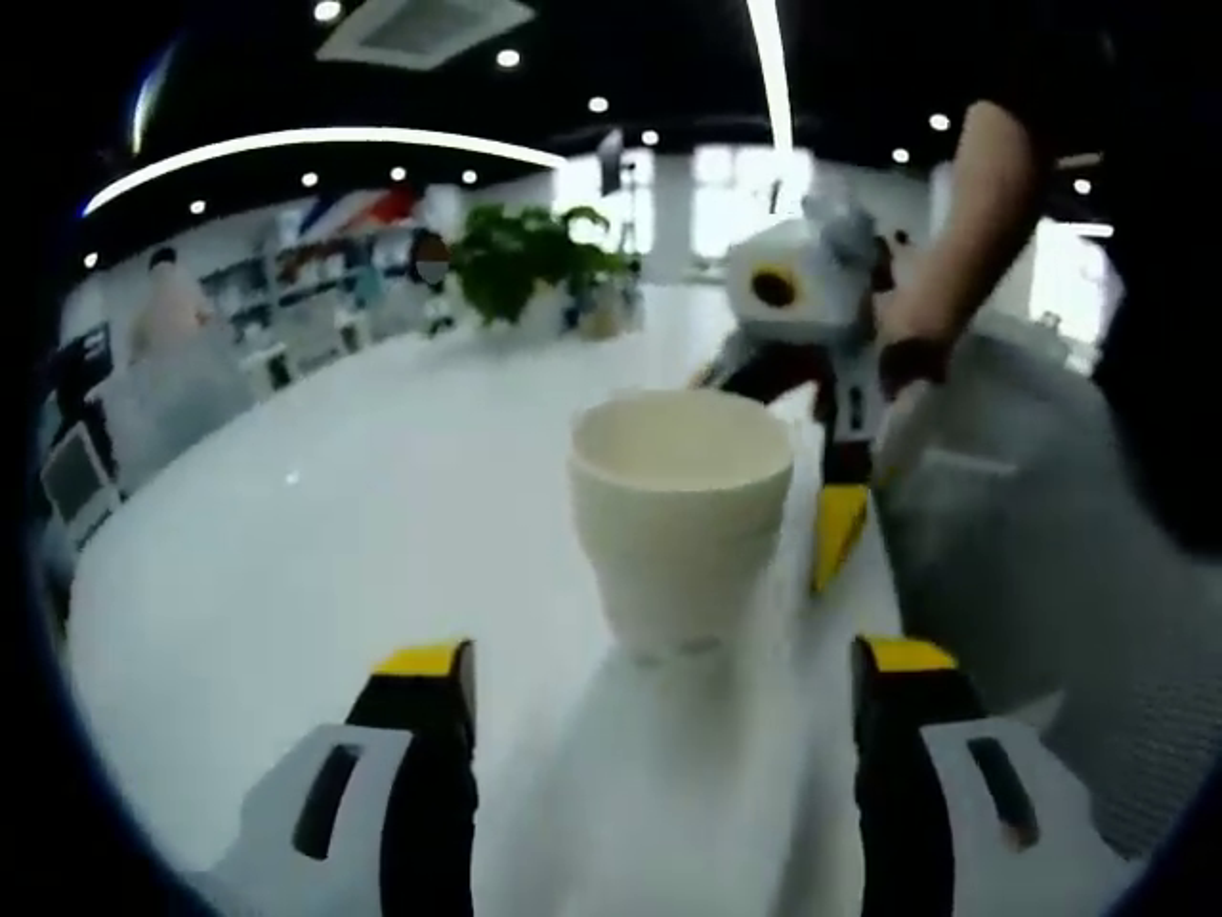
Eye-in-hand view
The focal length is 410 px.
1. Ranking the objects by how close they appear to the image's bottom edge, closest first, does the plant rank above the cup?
no
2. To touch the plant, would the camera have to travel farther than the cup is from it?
yes
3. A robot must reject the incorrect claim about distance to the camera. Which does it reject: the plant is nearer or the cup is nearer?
the plant is nearer
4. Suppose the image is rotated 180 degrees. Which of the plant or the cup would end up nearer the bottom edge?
the plant
